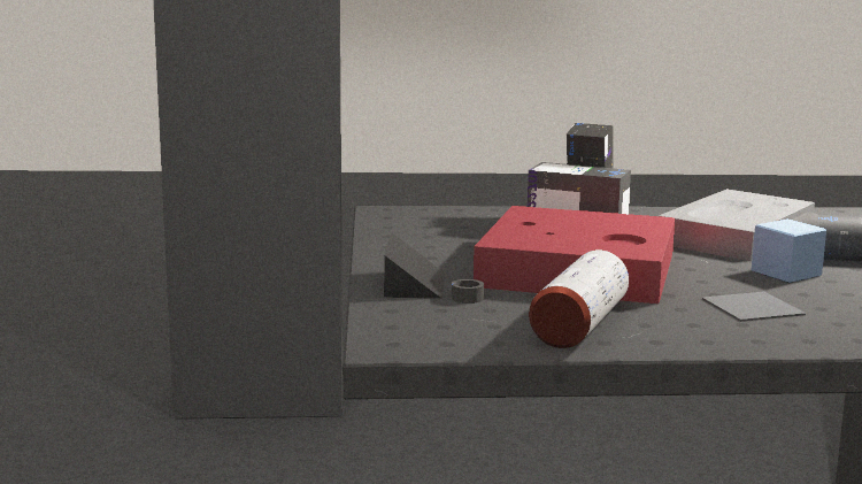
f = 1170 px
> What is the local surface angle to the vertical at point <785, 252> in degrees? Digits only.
0
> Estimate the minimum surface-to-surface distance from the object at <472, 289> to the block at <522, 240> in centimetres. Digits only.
2
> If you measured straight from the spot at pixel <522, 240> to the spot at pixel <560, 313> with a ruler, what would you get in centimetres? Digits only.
20
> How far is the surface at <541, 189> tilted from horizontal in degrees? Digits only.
90
